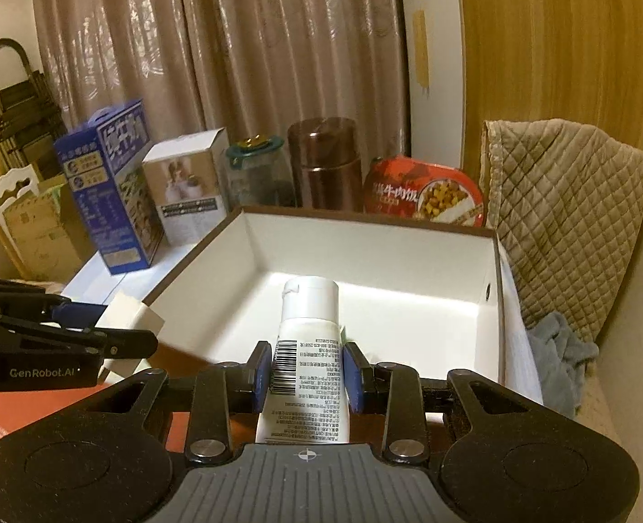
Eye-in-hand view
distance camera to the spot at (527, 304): 25 inches
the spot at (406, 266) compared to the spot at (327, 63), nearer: the spot at (406, 266)
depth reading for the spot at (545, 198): 20 inches
